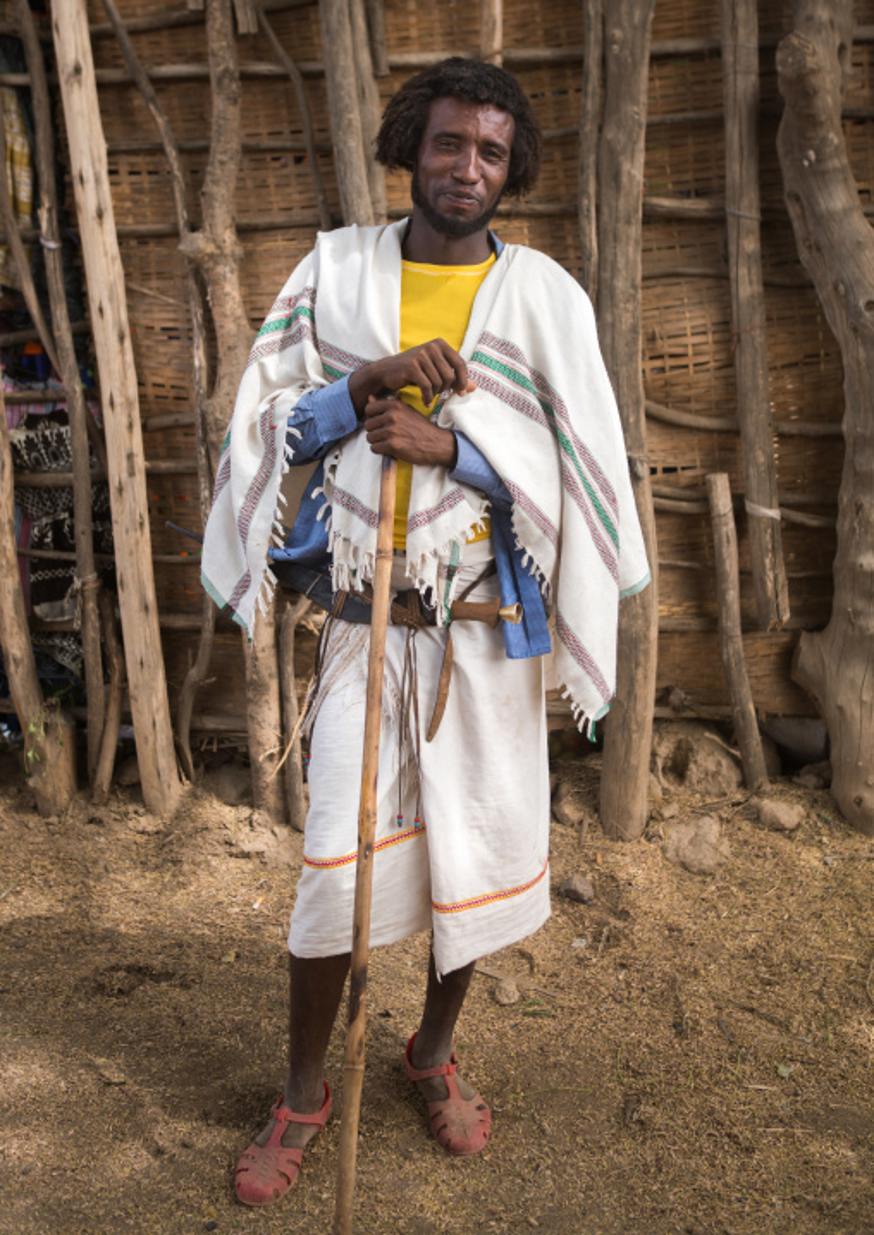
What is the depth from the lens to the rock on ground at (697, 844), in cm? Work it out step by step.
Opposite edges: (665, 845), (729, 845)
Physical size parallel to the image plane ≈ 21.0 cm
Size in pixels = 729 - 665 = 64 px
Focal length ≈ 1060 px
Distance = focal length * physical size / size in pixels = 1060 * 21.0 / 64 = 347.8 cm
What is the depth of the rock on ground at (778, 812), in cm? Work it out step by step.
Opposite edges: (751, 804), (806, 817)
Physical size parallel to the image plane ≈ 18.8 cm
Size in pixels = sqrt((806 - 751)^2 + (817 - 804)^2) = 57 px
Distance = focal length * physical size / size in pixels = 1060 * 18.8 / 57 = 349.6 cm
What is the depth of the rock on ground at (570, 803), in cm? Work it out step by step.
Opposite edges: (568, 781), (568, 826)
Physical size parallel to the image plane ≈ 15.9 cm
Size in pixels = 826 - 781 = 45 px
Distance = focal length * physical size / size in pixels = 1060 * 15.9 / 45 = 374.5 cm
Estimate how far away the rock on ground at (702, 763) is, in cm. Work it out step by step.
Opposite edges: (651, 764), (740, 764)
Physical size parallel to the image plane ≈ 31.4 cm
Size in pixels = 740 - 651 = 89 px
Distance = focal length * physical size / size in pixels = 1060 * 31.4 / 89 = 374.0 cm
